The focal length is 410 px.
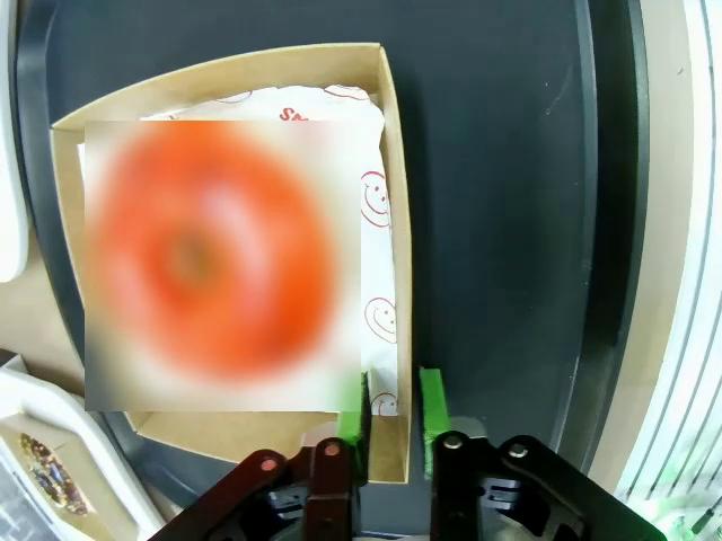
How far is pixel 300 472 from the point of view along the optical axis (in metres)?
0.10

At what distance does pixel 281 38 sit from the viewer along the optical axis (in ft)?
0.41

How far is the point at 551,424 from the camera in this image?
15.9 centimetres

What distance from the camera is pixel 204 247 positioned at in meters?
0.13

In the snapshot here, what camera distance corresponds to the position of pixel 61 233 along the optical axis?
0.17m

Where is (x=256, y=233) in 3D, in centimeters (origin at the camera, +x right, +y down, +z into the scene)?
(-3.3, -1.4, 12.7)

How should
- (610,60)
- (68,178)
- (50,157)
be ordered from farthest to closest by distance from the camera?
1. (50,157)
2. (68,178)
3. (610,60)

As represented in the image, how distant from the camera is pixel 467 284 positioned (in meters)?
0.14

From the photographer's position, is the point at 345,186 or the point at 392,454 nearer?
the point at 345,186

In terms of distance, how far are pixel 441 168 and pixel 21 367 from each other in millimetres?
342

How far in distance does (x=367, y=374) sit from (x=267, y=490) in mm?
63

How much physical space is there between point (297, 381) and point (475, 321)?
2.71 inches

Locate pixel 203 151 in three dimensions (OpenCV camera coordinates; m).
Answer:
(-0.050, -0.040, 0.120)

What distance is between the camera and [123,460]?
22.0cm

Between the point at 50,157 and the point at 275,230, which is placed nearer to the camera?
the point at 275,230

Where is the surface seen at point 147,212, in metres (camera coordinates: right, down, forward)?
(-0.073, -0.022, 0.126)

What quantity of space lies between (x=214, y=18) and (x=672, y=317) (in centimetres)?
21.3

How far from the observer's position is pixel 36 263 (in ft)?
0.64

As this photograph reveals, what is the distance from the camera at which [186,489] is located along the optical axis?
0.771 feet

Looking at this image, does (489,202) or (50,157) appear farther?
(50,157)

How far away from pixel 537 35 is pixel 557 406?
14.4cm

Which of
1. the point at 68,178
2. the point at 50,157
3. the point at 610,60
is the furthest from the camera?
the point at 50,157

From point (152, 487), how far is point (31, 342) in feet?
0.46
